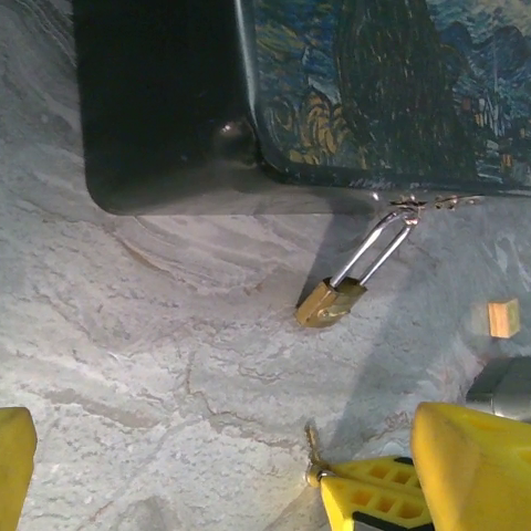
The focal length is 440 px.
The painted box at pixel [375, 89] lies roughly 0.096 m from the fingertips.
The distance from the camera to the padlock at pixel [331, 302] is 0.205 m.
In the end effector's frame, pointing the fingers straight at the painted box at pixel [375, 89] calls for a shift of 0.041 m right and 0.065 m up.
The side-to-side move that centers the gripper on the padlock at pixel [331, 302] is 0.053 m right.
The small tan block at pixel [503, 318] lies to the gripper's right.
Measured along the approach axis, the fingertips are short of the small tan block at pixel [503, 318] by 0.247 m.
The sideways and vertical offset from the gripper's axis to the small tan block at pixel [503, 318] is 0.244 m right and 0.127 m down.
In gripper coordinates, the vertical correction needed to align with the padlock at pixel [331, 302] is 0.032 m down.
